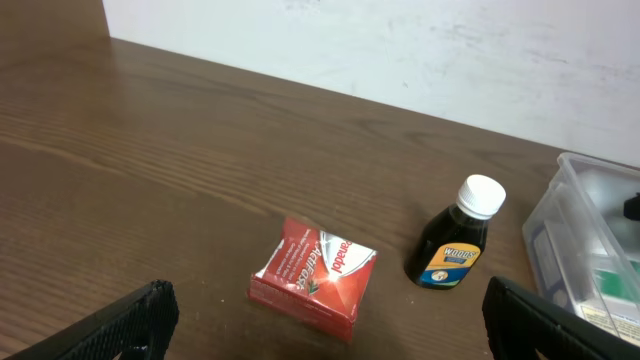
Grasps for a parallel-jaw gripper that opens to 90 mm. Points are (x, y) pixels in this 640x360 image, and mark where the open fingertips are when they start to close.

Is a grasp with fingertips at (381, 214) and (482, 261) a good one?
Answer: No

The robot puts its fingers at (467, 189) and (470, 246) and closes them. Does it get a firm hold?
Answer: Yes

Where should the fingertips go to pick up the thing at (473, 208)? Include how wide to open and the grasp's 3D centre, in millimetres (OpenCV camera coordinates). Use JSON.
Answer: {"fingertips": [[431, 197], [508, 235]], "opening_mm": 63, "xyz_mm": [114, 28, 254]}

